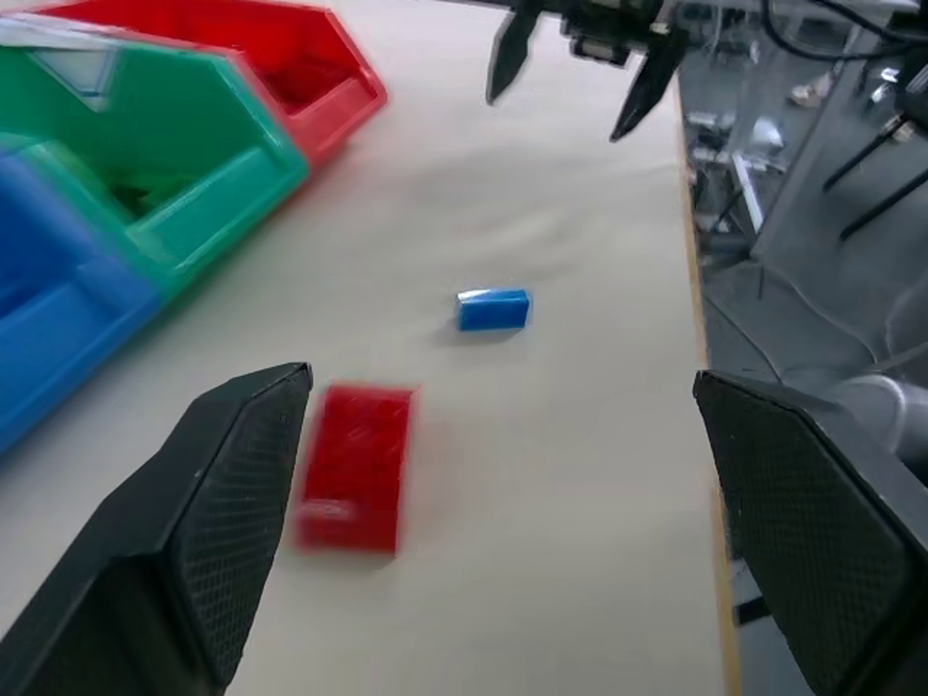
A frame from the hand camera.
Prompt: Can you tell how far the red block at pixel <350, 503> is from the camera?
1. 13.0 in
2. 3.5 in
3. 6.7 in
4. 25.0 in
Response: 3. 6.7 in

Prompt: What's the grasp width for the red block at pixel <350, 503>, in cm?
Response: 2.8 cm

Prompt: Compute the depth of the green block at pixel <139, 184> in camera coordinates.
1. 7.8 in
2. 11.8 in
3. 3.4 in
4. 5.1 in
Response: 2. 11.8 in

